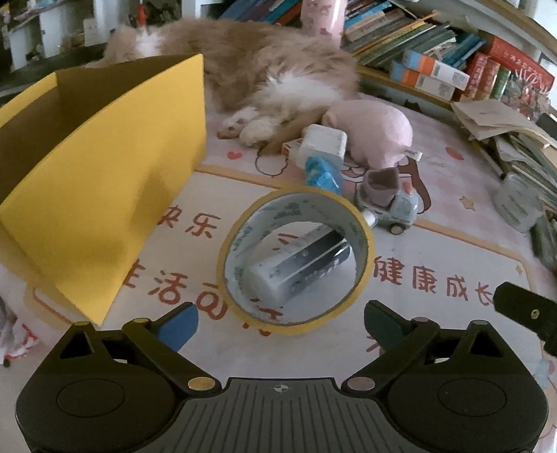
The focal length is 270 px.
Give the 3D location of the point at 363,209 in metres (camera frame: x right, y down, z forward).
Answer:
(0.076, -0.015, 0.233)

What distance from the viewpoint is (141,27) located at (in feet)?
1.02

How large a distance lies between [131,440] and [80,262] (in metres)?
0.13

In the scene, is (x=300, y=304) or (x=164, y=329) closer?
(x=164, y=329)

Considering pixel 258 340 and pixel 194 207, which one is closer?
pixel 258 340

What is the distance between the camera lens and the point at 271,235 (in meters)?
0.23

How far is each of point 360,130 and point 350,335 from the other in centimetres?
21.2

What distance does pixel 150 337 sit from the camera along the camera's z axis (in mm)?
79

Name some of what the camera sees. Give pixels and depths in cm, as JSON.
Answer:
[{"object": "toy truck", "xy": [388, 201], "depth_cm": 22.9}, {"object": "white box", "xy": [324, 143], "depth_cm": 25.9}, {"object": "white spray bottle", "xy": [300, 265], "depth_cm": 17.4}, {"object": "pink plush", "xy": [369, 130], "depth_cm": 27.1}, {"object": "open yellow box", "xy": [100, 176], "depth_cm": 13.7}]

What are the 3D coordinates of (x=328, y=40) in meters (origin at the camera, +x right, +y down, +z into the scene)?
(0.078, -0.300, 0.357)

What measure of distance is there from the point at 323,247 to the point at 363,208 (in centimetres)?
7.8

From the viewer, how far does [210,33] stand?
0.35 meters

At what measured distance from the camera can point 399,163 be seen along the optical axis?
0.33 m

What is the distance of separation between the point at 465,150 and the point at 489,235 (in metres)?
0.22

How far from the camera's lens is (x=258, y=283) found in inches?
6.55

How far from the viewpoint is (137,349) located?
0.07 meters

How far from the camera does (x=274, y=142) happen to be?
0.30 metres

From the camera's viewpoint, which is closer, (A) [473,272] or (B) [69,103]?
(A) [473,272]
